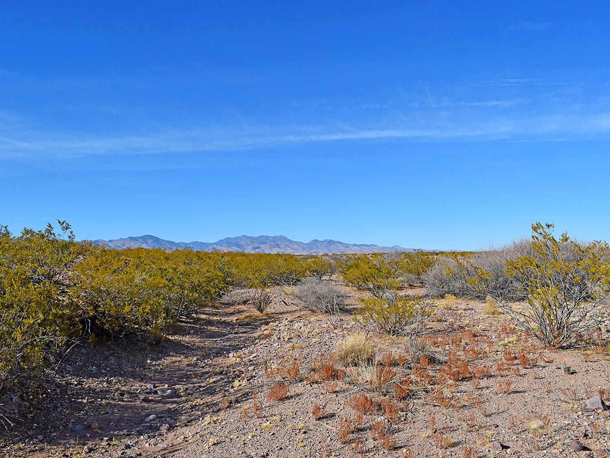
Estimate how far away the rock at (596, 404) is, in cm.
446.5
